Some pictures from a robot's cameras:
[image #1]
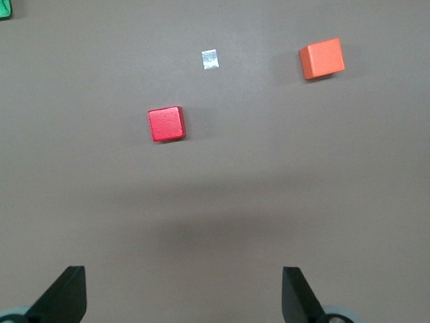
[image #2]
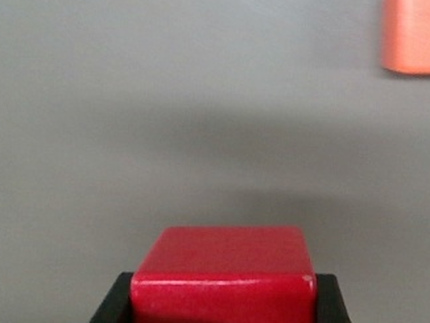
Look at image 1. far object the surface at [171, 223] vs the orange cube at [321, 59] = The surface at [171, 223]
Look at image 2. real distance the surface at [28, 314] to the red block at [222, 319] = 29.8cm
